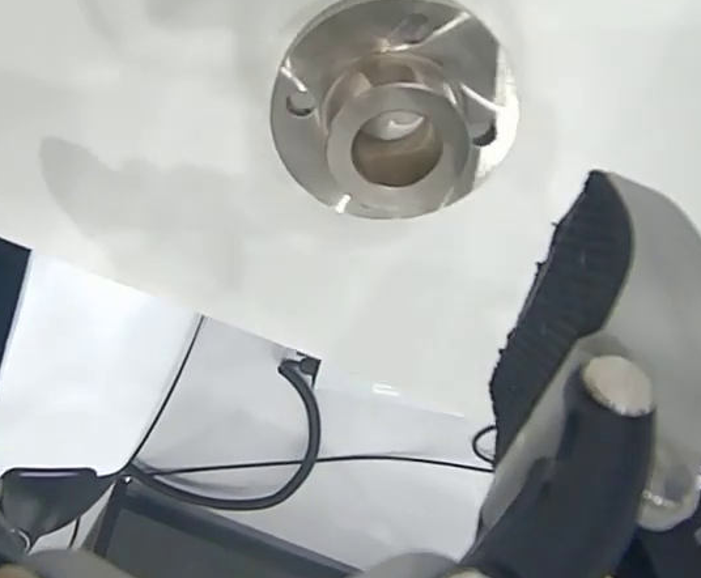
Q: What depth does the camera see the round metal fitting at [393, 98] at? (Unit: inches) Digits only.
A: 5.0
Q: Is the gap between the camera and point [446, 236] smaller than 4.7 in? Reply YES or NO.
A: NO
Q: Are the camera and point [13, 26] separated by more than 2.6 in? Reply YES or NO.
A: YES
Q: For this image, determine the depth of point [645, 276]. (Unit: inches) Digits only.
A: 3.6
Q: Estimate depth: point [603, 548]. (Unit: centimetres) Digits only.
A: 7.6
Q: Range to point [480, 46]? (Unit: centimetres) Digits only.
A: 13.3
